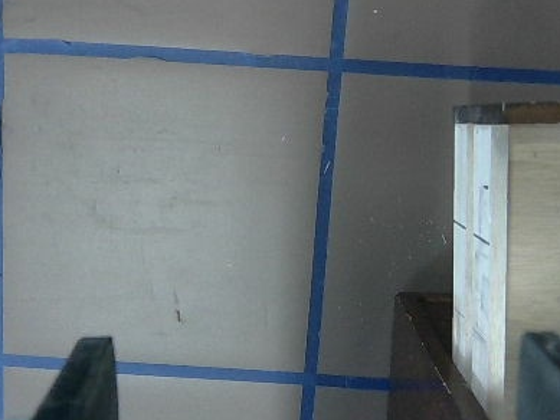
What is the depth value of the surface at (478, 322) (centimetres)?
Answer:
34.5
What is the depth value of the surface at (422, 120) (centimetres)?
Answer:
47.3
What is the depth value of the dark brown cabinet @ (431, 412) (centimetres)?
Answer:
39.1
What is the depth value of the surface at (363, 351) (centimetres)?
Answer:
50.8
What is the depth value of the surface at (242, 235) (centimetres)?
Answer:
48.9
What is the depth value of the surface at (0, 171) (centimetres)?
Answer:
47.8
